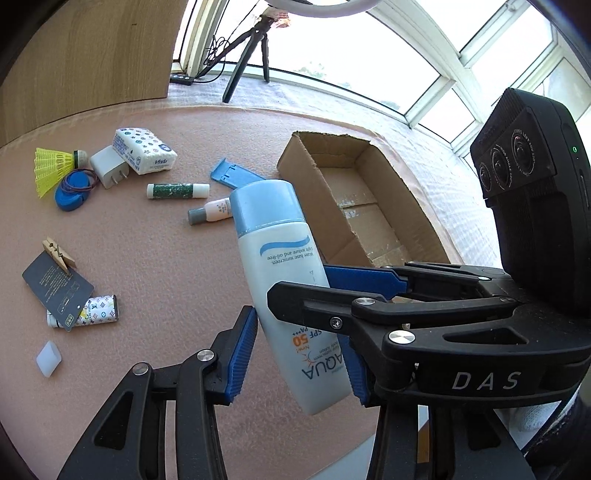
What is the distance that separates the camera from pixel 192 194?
0.727ft

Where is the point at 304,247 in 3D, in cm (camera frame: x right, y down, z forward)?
(0.4, -0.2, 12.4)

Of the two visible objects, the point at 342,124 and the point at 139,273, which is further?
the point at 342,124

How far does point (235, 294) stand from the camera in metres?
0.20

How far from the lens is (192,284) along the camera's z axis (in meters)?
0.19

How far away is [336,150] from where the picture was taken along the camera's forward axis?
12.85 inches

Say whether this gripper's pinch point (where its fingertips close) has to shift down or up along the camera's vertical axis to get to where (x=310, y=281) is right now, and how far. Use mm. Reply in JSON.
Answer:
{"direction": "up", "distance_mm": 18}

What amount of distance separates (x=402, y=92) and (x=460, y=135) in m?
0.82

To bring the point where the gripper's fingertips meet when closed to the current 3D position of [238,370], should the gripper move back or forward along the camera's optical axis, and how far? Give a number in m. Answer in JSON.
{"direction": "back", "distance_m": 0.054}

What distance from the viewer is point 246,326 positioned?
0.327 feet

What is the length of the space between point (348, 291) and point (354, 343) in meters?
0.02

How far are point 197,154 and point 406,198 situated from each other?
1.027ft

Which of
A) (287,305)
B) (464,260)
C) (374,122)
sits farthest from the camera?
(374,122)

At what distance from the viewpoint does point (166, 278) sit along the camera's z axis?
182 mm

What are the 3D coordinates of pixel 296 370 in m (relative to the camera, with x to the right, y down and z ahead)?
(0.000, 0.065, 0.112)

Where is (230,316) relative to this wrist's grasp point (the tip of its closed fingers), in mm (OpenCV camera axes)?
(-60, 24, 63)

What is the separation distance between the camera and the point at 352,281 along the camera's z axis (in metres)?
0.14

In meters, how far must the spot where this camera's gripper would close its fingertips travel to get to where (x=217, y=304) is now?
0.10

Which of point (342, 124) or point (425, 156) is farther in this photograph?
point (425, 156)

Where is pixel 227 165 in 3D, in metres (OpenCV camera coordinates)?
(-0.089, -0.110, 0.269)

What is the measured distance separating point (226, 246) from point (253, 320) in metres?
0.13

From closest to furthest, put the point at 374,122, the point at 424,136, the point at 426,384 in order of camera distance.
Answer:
the point at 426,384 < the point at 374,122 < the point at 424,136

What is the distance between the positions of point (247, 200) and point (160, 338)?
0.14 meters

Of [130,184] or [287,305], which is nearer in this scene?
[287,305]

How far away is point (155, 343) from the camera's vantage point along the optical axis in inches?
6.01

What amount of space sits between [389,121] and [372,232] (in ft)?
2.15

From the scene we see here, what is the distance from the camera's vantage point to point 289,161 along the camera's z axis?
0.27 m
